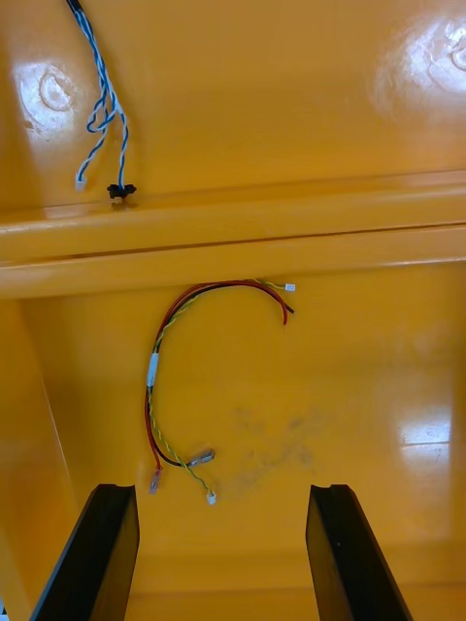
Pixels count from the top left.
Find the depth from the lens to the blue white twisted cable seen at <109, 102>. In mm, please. 193
